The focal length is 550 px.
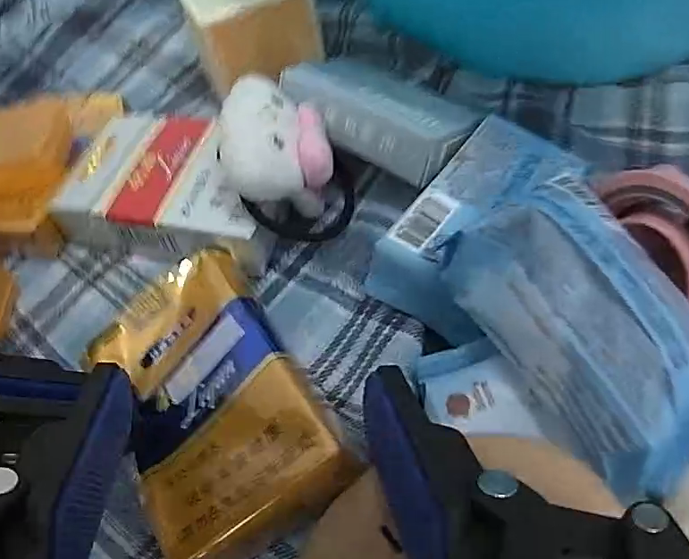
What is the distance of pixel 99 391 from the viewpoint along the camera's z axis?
0.100 metres

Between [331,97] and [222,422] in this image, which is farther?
[331,97]

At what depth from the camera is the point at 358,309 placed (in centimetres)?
17.1

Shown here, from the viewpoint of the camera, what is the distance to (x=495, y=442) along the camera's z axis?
107 mm

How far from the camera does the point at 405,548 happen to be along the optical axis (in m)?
0.089

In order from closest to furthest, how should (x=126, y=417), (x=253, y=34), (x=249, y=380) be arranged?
(x=126, y=417) < (x=249, y=380) < (x=253, y=34)

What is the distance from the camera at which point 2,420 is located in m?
0.116

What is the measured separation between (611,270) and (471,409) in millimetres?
46

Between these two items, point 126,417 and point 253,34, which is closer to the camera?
point 126,417

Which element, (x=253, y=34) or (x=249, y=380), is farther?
(x=253, y=34)

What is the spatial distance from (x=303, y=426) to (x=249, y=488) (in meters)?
0.019

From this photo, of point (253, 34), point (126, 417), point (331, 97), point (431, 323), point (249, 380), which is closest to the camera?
point (126, 417)

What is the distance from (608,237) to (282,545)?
109 mm

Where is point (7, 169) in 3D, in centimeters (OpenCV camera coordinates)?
(-13.2, -4.3, 18.5)

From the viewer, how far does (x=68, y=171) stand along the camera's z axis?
0.653 ft

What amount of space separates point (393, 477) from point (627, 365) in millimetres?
52

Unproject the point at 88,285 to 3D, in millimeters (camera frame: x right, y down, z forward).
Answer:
(-94, 3, 189)

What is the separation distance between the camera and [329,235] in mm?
182

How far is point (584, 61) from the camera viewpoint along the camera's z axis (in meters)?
0.194

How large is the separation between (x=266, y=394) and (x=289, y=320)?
0.152ft

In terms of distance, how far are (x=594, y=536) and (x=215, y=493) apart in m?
0.085

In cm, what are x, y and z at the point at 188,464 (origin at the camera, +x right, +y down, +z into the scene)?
(-3.7, 4.7, 12.8)

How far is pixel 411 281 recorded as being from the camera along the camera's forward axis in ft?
0.509
